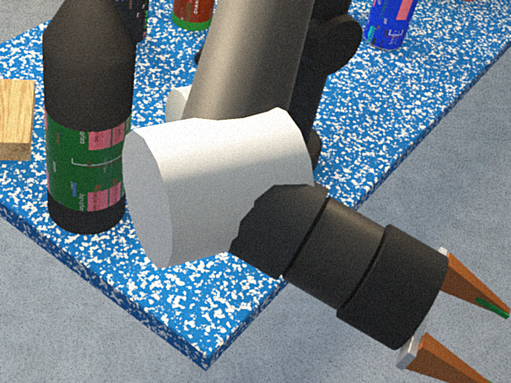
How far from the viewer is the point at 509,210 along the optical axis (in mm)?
2167

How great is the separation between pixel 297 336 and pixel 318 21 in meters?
1.059

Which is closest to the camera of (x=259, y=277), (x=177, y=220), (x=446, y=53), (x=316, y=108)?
(x=177, y=220)

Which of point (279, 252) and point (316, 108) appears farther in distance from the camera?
point (316, 108)

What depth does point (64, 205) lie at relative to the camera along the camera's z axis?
0.822m

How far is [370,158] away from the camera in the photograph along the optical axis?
1027mm

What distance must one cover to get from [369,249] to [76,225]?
441mm

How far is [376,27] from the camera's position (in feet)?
3.920

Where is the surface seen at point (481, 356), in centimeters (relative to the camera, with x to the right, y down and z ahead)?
(53.3, 39.0, 178.9)

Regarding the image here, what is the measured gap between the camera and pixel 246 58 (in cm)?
53.0

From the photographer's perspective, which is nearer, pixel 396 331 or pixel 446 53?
pixel 396 331

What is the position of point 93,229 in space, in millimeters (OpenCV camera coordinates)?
(-181, 42, 847)

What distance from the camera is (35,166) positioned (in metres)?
0.911

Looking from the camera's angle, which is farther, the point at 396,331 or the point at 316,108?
the point at 316,108

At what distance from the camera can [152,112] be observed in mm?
1016

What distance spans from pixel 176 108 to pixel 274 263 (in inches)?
15.12

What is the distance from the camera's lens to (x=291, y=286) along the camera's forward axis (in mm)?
1839

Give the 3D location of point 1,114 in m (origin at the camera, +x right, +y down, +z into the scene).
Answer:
(-0.309, -0.094, 0.921)

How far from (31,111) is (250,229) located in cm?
53.4

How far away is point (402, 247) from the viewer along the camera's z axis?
0.495 metres

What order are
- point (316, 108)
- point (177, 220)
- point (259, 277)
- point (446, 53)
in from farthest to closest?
point (446, 53), point (316, 108), point (259, 277), point (177, 220)

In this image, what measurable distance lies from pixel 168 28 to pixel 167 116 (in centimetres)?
33.1

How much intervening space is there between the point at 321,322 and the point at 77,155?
3.681 feet
